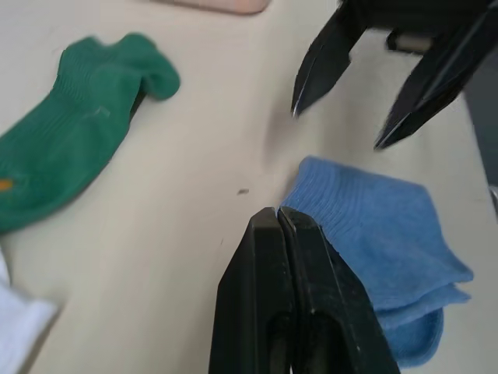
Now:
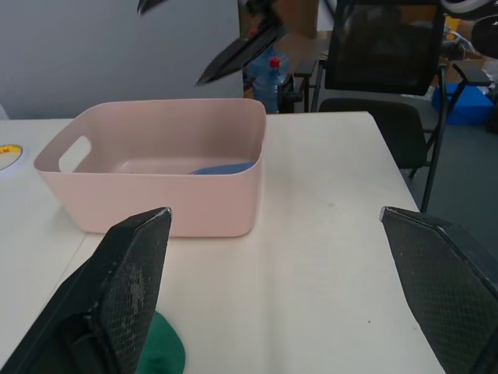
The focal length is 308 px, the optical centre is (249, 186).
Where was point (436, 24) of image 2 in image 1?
out of view
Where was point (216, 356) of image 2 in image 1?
[201, 91]
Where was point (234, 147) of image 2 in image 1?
out of view
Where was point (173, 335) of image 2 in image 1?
[163, 69]
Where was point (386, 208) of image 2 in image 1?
on the gripper
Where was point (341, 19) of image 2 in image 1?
out of view
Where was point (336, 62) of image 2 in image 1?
out of view
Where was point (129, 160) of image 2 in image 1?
out of view
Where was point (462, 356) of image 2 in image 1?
on the gripper
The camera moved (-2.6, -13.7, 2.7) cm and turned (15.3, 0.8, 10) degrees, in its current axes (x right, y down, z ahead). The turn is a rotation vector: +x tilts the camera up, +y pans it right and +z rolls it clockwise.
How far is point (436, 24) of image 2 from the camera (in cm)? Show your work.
Match in image 1: out of view, so can't triangulate
Depth by eye ≈ 102.3 cm
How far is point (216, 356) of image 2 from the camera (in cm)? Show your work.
Match in image 1: (201, 91)
Lens distortion: small
Corrected for the turn = (201, 91) rotated by (-15.3, -0.8, -10) degrees = (190, 185)
Disparity in y = 185 − 356 = -171 px
Pixels from centre = 185 − 186 = -1 px
Depth = (focal length × move down − pixels from centre × move ahead) ÷ disparity = (308 × (-13.7) − (-1) × 2.7) ÷ (-171) = (-4219.6 − (-2.7)) ÷ (-171) = -4216.9 ÷ (-171) = 24.7 cm
